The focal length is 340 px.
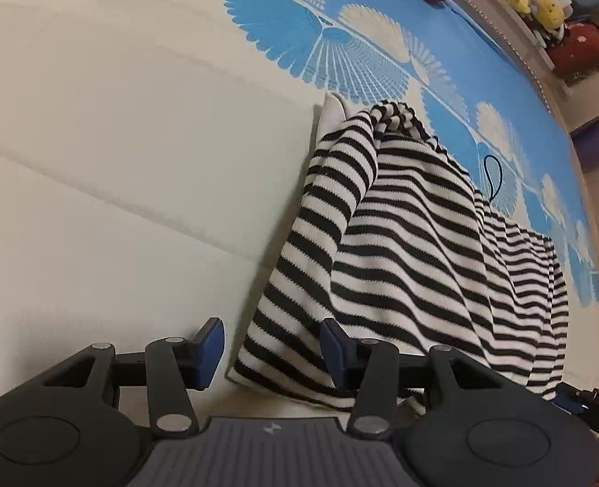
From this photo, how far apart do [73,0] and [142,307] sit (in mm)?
290

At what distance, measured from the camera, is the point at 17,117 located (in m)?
0.16

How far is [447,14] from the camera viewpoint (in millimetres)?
698

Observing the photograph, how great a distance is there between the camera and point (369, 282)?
0.649 ft

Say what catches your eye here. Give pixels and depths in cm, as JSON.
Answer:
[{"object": "bed", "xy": [105, 161], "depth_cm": 18.8}, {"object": "striped garment", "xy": [402, 251], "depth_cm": 21.0}]

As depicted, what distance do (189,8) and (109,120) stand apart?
0.16 metres

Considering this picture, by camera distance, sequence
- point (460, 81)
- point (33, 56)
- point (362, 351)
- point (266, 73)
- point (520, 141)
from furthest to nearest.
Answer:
point (520, 141) → point (460, 81) → point (266, 73) → point (33, 56) → point (362, 351)

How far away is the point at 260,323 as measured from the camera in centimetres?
18.1

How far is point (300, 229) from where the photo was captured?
19.1 cm

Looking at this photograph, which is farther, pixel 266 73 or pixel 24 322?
pixel 266 73

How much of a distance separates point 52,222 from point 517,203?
0.64 m

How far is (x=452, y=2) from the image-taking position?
75.7 cm

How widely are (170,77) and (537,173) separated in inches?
30.86

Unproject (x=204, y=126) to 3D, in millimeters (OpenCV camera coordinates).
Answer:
(-70, -87, 233)

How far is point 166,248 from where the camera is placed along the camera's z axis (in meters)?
0.20

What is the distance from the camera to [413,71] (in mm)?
441

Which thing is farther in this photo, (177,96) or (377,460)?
(177,96)

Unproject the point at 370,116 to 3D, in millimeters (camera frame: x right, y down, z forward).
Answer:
(57, -99, 247)
